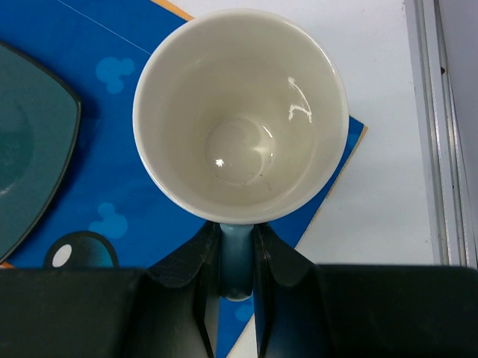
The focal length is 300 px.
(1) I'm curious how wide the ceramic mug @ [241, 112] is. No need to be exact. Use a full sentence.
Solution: To grasp the ceramic mug @ [241, 112], the gripper must open about 8 cm.
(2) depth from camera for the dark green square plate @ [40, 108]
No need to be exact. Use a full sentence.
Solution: From where the picture was taken, the dark green square plate @ [40, 108] is about 25 cm away.
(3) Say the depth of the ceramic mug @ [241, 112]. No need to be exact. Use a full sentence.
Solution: The estimated depth of the ceramic mug @ [241, 112] from the camera is 16 cm.
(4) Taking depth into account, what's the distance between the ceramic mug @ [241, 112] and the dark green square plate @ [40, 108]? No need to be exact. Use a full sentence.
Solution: Measured point to point, the ceramic mug @ [241, 112] and the dark green square plate @ [40, 108] are 20 cm apart.
